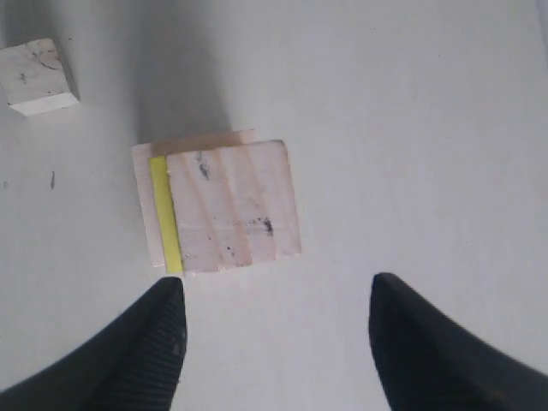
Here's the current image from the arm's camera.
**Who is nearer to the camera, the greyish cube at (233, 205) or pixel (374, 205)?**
greyish cube at (233, 205)

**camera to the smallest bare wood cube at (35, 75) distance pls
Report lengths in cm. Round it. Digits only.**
31

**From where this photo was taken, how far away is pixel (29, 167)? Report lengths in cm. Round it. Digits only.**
34

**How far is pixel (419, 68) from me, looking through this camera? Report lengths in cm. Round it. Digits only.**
42

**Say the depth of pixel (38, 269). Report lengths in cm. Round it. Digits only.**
34

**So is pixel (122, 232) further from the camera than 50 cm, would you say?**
No.

